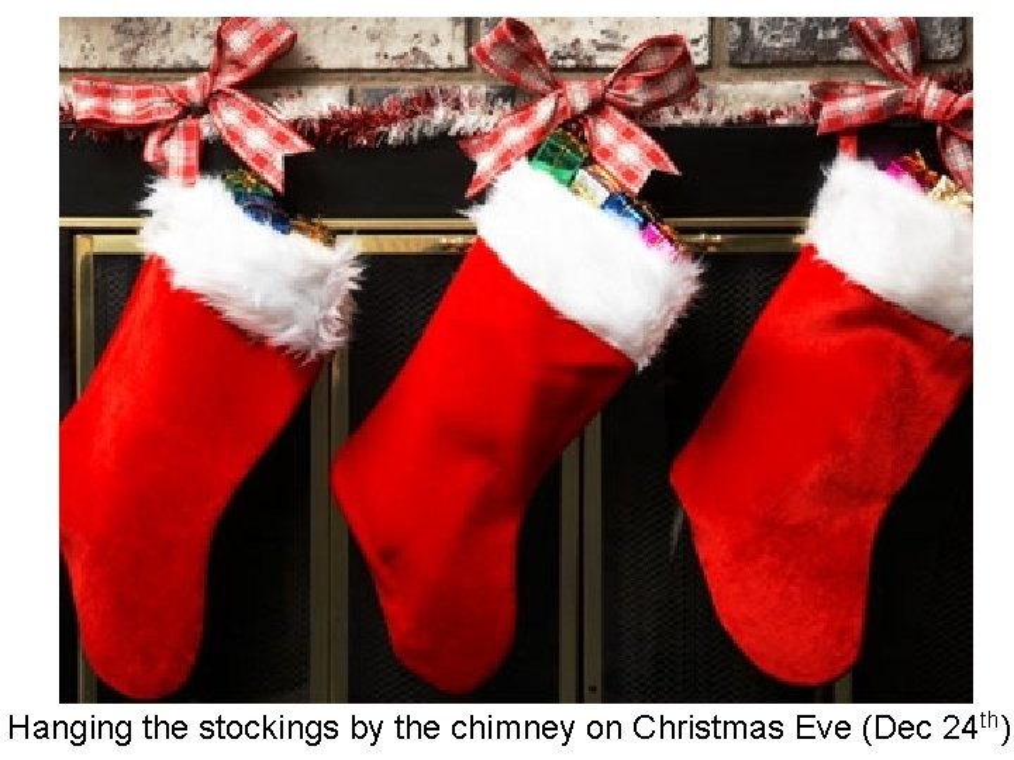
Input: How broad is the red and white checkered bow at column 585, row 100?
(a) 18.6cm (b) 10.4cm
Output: a
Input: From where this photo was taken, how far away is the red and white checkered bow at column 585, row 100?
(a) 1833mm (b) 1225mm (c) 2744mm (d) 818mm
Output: b
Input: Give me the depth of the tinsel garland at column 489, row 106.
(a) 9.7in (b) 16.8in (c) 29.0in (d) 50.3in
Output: d
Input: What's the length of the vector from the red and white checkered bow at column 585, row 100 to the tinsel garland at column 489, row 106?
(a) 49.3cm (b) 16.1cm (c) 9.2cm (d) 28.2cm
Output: c
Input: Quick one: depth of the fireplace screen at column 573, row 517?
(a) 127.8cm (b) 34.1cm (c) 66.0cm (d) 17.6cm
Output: a
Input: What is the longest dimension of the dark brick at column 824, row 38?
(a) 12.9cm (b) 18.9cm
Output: b
